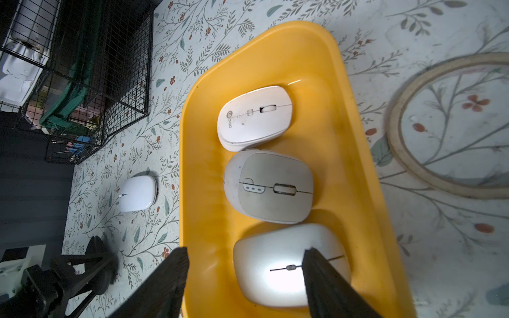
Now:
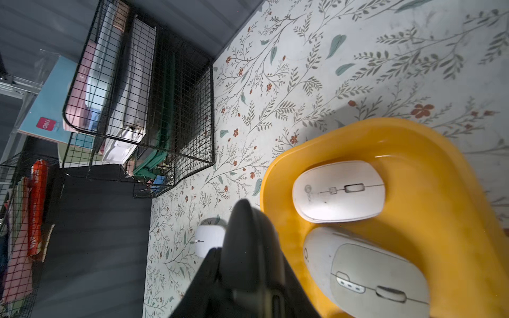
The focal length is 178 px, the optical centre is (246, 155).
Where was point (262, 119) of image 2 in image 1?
[199, 64]
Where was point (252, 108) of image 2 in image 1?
[190, 54]
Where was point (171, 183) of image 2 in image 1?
[97, 142]
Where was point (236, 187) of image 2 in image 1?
[169, 135]
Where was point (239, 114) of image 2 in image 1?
[177, 61]
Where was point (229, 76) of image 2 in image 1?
[170, 22]
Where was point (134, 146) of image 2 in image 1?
[36, 76]
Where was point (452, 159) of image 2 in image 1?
[328, 46]
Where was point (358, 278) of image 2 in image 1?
[260, 180]
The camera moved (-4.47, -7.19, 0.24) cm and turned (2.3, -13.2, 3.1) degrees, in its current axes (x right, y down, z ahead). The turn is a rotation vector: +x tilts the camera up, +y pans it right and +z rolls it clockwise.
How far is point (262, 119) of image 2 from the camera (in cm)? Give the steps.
Same point in image 1: (199, 64)
Lens distortion: small, but non-square pixels can throw off triangulation
Depth by eye ≈ 32.5 cm
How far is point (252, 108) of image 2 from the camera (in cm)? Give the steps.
Same point in image 1: (190, 54)
Lens distortion: small, but non-square pixels can throw off triangulation
Depth by eye ≈ 35.0 cm
